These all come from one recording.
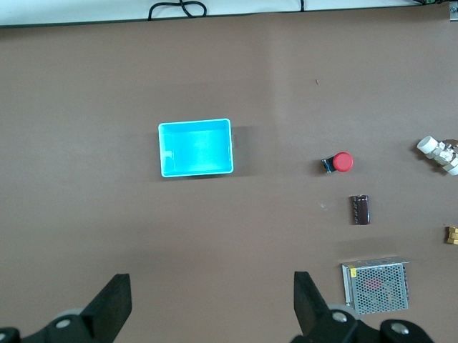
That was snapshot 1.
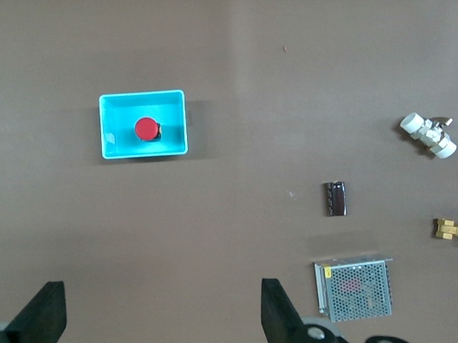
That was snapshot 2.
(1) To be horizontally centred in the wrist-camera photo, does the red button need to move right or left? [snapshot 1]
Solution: Left
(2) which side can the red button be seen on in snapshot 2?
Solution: Left
